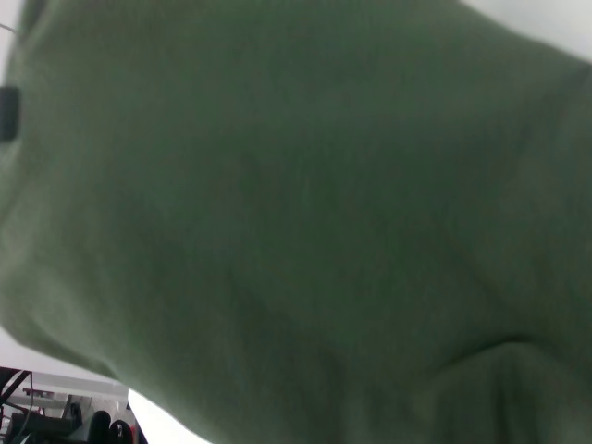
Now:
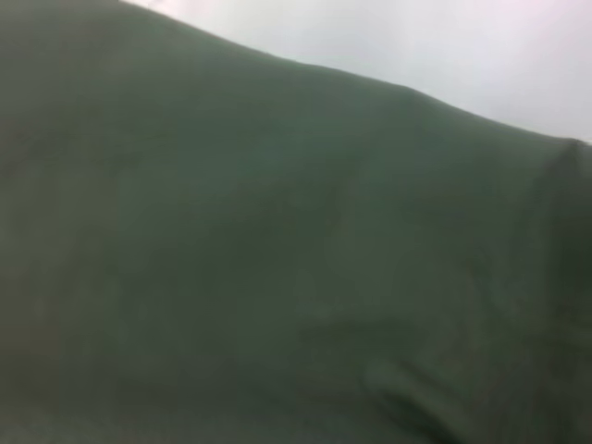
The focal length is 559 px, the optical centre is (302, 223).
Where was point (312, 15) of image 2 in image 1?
out of view
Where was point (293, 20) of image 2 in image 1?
out of view
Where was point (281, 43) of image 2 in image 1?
out of view
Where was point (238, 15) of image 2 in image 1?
out of view
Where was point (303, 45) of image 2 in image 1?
out of view
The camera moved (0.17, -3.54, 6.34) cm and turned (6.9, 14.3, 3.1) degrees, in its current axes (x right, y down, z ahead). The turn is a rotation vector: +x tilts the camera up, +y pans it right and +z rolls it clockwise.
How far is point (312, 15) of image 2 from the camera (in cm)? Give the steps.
In image 1: out of view, so can't triangulate
Depth by eye ≈ 33.7 cm
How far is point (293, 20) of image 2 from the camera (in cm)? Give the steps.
In image 1: out of view, so can't triangulate
Depth by eye ≈ 35.0 cm
